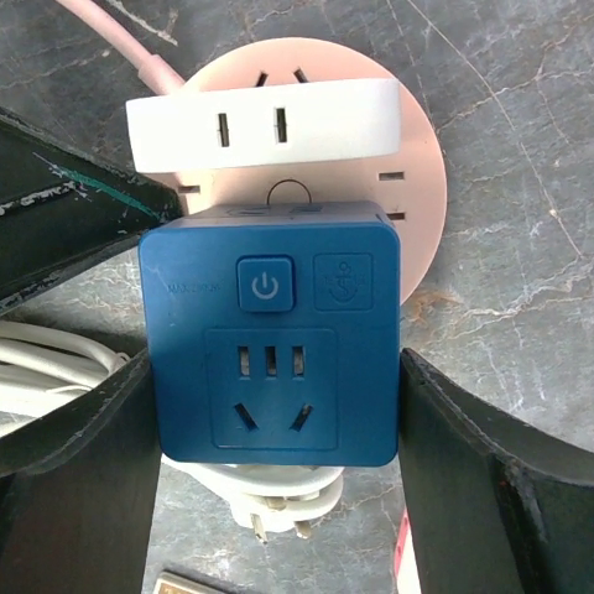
Q: After mirroring the image left-to-right, would the blue cube plug sit to the right or left of the socket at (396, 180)?
A: Right.
Q: If the blue cube plug were pushed sideways until it fit snugly against the socket, which way would it travel in the photo, right or left?
A: Right.
Q: If an editor dragged the two together until they overlapped, respecting occlusion by depth, which of the blue cube plug or the socket would stay fully visible?
A: The blue cube plug.
